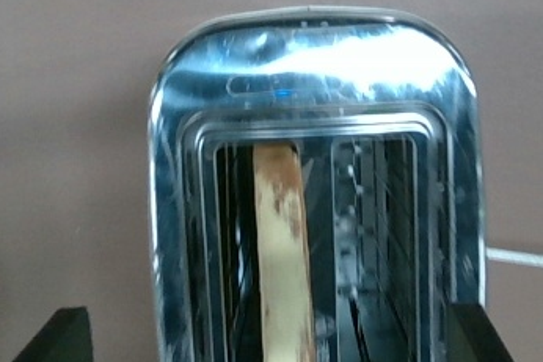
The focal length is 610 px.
<question>which way does the toaster move in the image to get to the toast, up or down?
[A] up [B] down</question>
<answer>B</answer>
<question>right or left: the toaster position relative to gripper in the photo?
[A] left [B] right</question>
<answer>B</answer>
<question>Would 20 cm of travel straight ahead put the fingertips further forward than the toaster?
[A] No [B] Yes</question>
<answer>B</answer>
